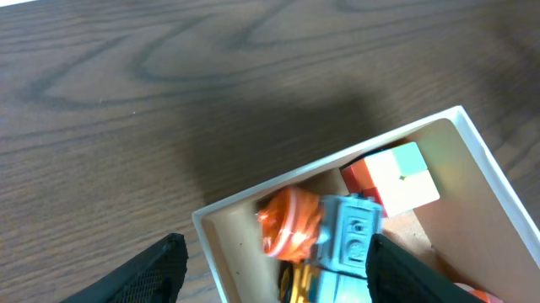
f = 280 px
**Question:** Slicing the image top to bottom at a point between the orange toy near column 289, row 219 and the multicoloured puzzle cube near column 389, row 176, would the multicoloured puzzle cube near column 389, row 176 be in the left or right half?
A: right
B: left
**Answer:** A

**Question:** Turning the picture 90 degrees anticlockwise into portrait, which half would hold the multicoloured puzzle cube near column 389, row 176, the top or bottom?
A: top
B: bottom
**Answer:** A

